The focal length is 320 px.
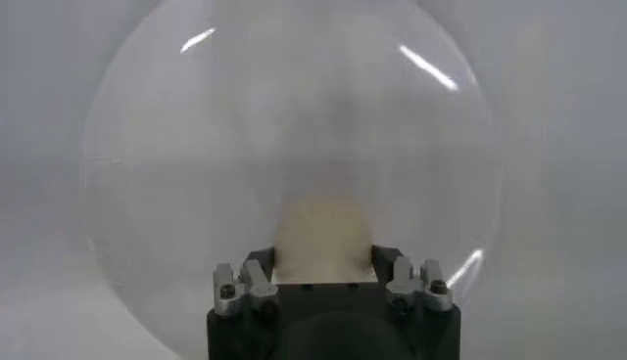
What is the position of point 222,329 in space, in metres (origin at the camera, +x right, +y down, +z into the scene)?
(-0.039, 0.060, 0.135)

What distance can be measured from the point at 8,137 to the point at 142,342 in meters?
0.189

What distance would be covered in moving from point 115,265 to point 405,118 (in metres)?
0.253

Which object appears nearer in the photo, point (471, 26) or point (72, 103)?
point (72, 103)

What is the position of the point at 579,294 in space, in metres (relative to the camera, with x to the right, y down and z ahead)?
(0.239, 0.099, 0.289)

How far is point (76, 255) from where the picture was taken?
248mm

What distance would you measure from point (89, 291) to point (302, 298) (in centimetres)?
19.6

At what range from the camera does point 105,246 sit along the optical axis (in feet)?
0.774

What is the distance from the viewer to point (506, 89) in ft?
0.944

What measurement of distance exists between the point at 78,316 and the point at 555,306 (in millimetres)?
400

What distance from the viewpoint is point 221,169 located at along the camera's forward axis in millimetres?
257

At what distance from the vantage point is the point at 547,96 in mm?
292

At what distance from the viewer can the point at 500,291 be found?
0.281 meters

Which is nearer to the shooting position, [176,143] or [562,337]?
[176,143]

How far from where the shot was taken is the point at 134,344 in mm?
250

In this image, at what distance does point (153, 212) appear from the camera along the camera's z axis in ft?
0.807

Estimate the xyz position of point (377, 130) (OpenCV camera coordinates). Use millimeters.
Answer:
(51, -46, 269)

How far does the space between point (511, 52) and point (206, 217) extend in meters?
0.304

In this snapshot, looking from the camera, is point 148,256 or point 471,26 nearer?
point 148,256

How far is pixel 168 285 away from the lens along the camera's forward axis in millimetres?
246

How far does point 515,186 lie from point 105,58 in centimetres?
36.3
